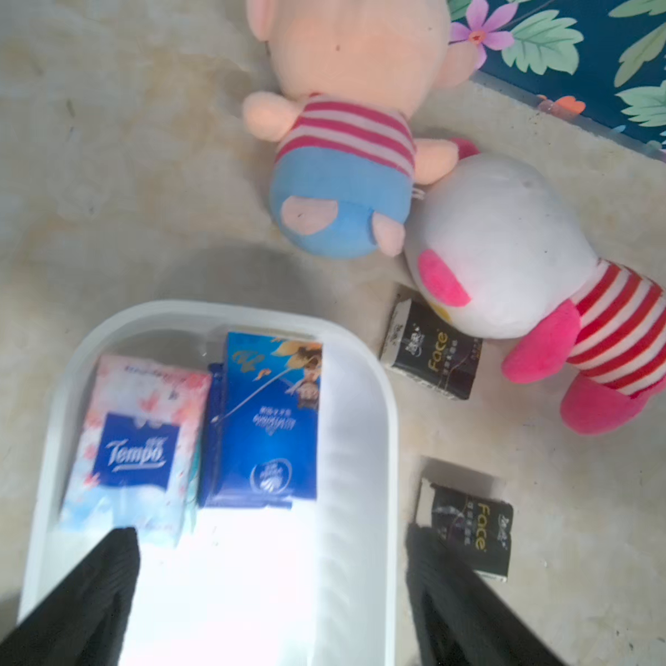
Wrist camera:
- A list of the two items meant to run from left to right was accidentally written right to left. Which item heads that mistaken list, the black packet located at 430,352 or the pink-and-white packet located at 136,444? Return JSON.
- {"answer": "the black packet"}
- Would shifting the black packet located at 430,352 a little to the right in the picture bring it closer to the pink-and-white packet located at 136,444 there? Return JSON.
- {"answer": "no"}
